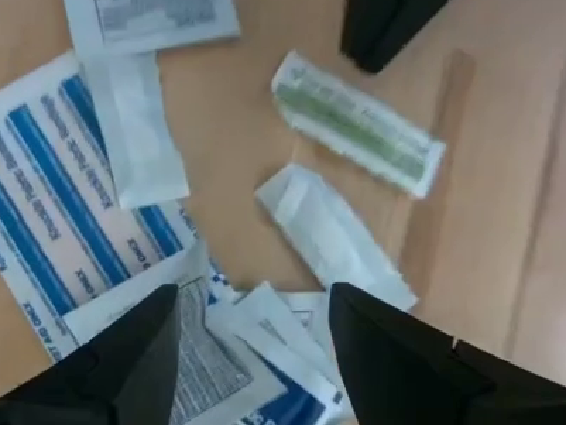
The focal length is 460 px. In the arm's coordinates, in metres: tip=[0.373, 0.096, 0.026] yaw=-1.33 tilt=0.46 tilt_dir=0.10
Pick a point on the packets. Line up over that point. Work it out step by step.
Packets: at (198, 263)
Where the gripper would land: (247, 301)
Gap right in the image ≈ -0.016 m
Gap up in the image ≈ 0.012 m
Image right, in the arm's axes = (cos(yaw), sin(yaw)) = (cos(-1.33), sin(-1.33)) = (0.238, -0.971)
Image up, in the arm's axes = (-sin(yaw), cos(yaw)) = (0.971, 0.238)
Move = gap right × image right + gap up × image up = -0.016 × (0.238, -0.971) + 0.012 × (0.971, 0.238) = (0.008, 0.018) m
New position = tip + move = (0.373, 0.096) + (0.008, 0.018) = (0.381, 0.114) m
Distance to move = √(0.008² + 0.018²) = 0.01970 m
Lined up before moving (within 0.02 m)? 0.01970 < 0.02, so yes
